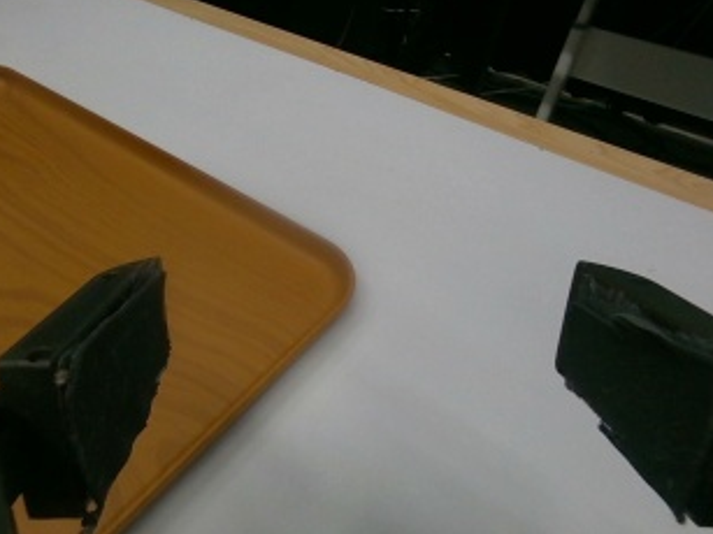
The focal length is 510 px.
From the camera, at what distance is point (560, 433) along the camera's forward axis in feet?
0.742

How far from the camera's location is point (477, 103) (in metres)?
0.500

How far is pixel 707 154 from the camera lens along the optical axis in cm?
172.0

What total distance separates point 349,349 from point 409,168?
176 mm

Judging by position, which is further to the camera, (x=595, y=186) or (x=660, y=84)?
(x=660, y=84)

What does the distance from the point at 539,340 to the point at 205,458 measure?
0.172 metres

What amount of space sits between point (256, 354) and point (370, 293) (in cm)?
7.3

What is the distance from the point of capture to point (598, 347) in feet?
0.289

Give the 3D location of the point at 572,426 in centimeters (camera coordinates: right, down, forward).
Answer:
(9.4, 7.0, 23.0)

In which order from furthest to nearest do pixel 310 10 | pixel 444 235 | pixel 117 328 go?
1. pixel 310 10
2. pixel 444 235
3. pixel 117 328

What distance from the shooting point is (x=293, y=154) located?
0.364 meters

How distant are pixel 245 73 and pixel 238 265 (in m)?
0.263

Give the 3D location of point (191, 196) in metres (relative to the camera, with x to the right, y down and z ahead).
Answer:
(-0.102, -0.044, 0.305)

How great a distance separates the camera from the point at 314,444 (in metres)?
0.203

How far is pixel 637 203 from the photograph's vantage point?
37.9 centimetres

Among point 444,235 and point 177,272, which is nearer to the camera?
point 177,272

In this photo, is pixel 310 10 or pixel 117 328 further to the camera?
pixel 310 10

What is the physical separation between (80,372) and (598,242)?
0.334m

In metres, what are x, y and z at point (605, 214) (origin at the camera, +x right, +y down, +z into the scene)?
(0.170, -0.036, 0.362)

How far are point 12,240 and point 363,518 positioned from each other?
0.745 feet

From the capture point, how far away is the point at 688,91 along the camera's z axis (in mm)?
1496

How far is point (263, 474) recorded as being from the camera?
0.625 ft

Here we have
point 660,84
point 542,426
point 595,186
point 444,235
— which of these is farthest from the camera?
point 660,84
